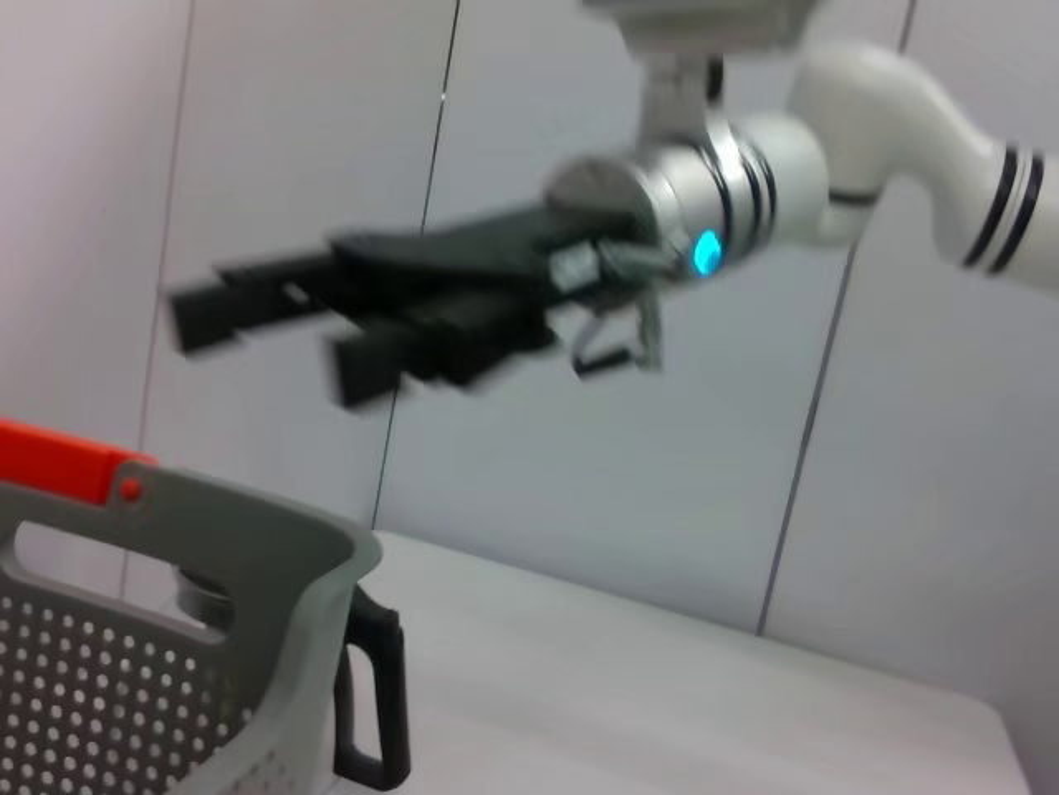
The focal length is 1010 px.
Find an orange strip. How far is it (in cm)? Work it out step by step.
Pixel: (42, 459)
Edges: (65, 495), (79, 439)
Span in the image = √((79 − 65)² + (495 − 439)²) = 58 px
Physical span ≈ 2.4 cm
Depth = focal length × physical span ÷ span in the image = 1010 × 2.4 ÷ 58 = 41.8 cm
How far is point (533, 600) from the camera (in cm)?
87.1
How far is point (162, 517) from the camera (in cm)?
40.1
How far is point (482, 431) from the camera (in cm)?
95.1
